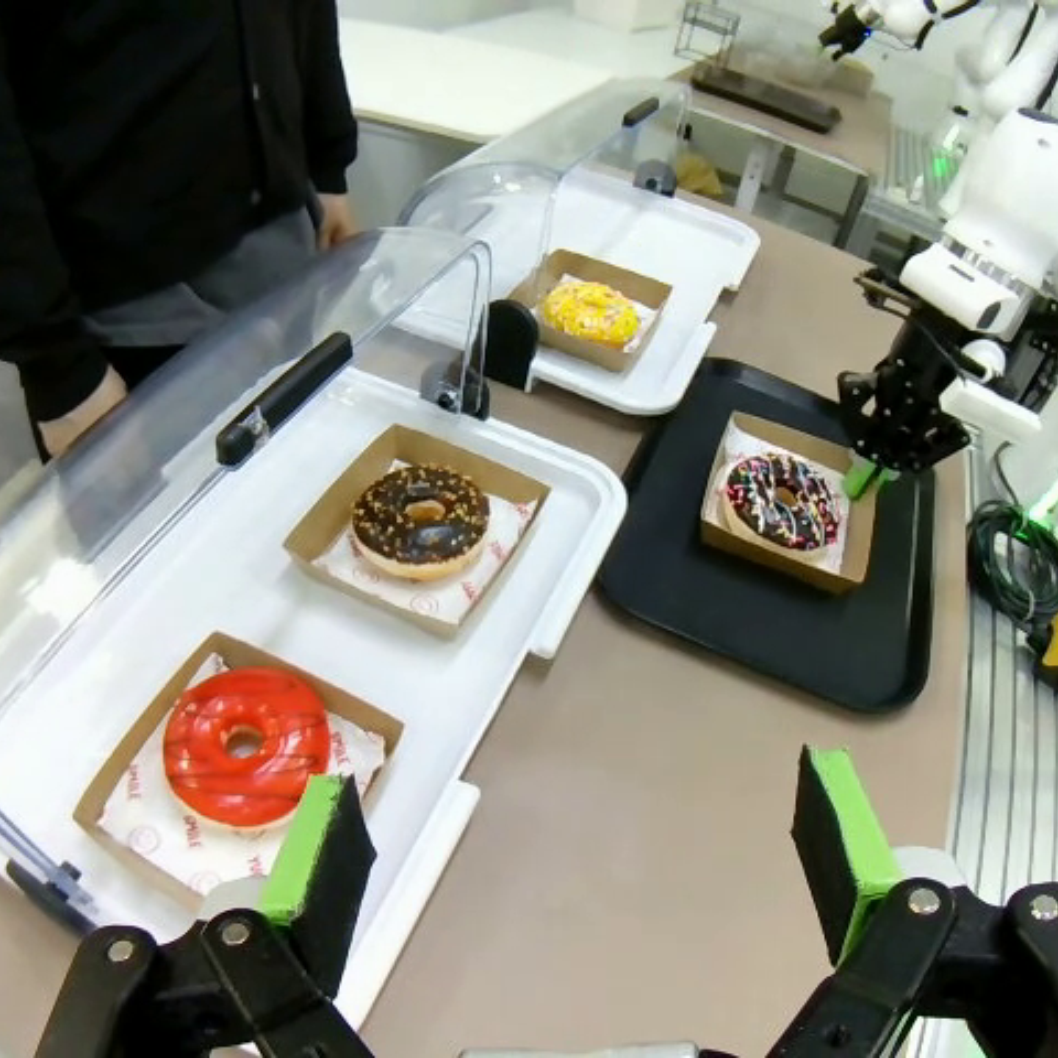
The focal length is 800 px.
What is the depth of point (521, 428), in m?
0.66
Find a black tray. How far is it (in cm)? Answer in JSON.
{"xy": [856, 649], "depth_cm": 55.6}
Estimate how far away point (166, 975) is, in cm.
9.2
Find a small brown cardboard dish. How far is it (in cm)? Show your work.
Location: (563, 263)
Edge pixels: (520, 282), (652, 332)
Span in pixels = sqrt((652 - 520)^2 + (332 - 282)^2) = 141 px
Physical span ≈ 14.0 cm
Distance = focal length * physical span / span in pixels = 800 * 14.0 / 141 = 79.4 cm
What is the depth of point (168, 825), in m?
0.39
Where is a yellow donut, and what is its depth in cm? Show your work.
Location: (587, 309)
Edge pixels: (546, 299), (638, 322)
Span in pixels = sqrt((638 - 546)^2 + (322 - 299)^2) = 95 px
Physical span ≈ 9.0 cm
Distance = focal length * physical span / span in pixels = 800 * 9.0 / 95 = 75.8 cm
